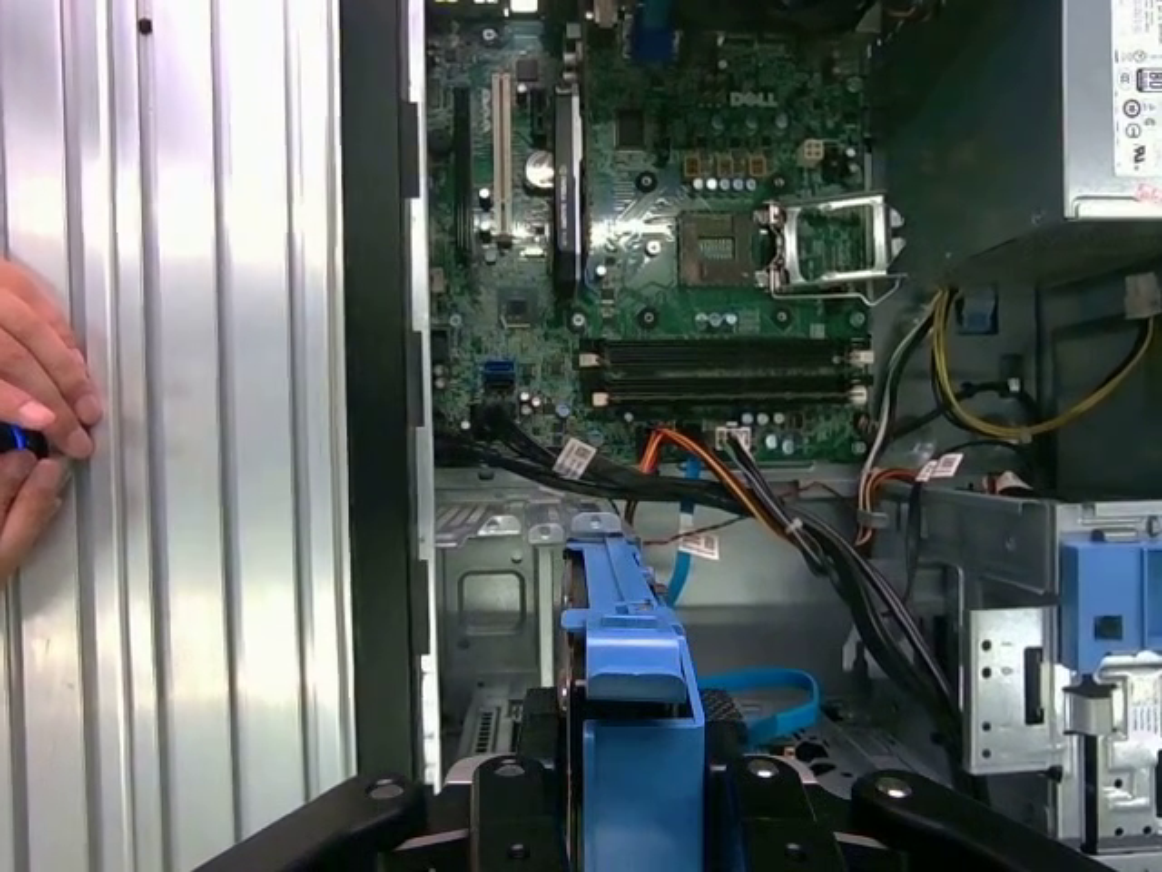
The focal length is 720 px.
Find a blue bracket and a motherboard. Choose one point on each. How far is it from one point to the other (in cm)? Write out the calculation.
Blue bracket: at (643, 749), depth ≈ 12.7 cm
Motherboard: at (650, 249), depth ≈ 39.6 cm
Offset in the image plane ≈ 16.4 cm
Depth offset = 39.6 − 12.7 = 26.9 cm
Distance = √(offset in the image plane² + depth offset²) = √(16.4² + 26.9²) = 31.5 cm
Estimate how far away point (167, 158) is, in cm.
39.8
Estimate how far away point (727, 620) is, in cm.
42.3
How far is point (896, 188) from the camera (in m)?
0.39
